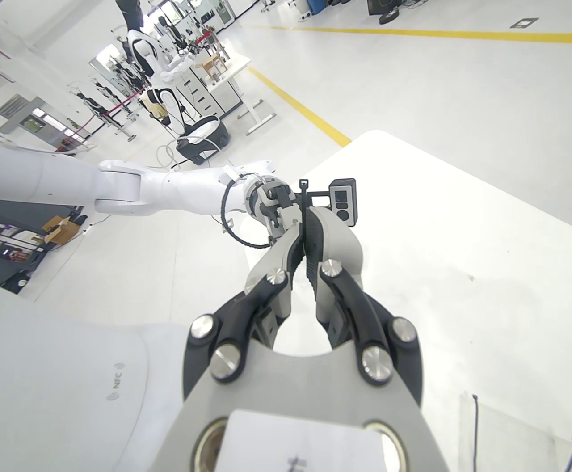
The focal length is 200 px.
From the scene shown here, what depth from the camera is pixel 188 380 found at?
2.26 inches

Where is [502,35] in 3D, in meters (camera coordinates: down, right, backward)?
(-1.528, 1.644, -1.629)

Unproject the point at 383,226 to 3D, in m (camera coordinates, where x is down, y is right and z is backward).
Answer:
(0.014, 0.196, -0.488)

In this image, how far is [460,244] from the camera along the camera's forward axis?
402 millimetres

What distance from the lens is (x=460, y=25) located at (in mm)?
1928

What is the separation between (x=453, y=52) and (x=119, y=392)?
2.773m

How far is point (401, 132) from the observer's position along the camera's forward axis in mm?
1566

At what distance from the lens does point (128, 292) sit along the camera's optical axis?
1976mm

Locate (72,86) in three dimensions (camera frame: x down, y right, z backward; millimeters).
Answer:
(-3162, -5436, -4660)

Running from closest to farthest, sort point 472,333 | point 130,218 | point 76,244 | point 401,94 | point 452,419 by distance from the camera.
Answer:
point 452,419, point 472,333, point 401,94, point 130,218, point 76,244

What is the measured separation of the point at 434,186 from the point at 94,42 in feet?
24.732

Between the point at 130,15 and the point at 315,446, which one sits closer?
the point at 315,446

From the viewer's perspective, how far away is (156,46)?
2.023 m

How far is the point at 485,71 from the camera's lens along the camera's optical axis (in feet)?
4.969

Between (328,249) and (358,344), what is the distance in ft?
0.140

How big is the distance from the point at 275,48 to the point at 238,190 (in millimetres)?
5178

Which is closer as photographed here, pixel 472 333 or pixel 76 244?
pixel 472 333

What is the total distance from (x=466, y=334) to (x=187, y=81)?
3949 millimetres

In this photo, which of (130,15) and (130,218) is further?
(130,218)

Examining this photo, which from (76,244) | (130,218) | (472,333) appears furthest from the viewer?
(76,244)

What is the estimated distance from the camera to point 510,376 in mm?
286

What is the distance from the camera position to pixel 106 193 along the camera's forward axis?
377mm

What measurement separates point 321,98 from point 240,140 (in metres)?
1.161
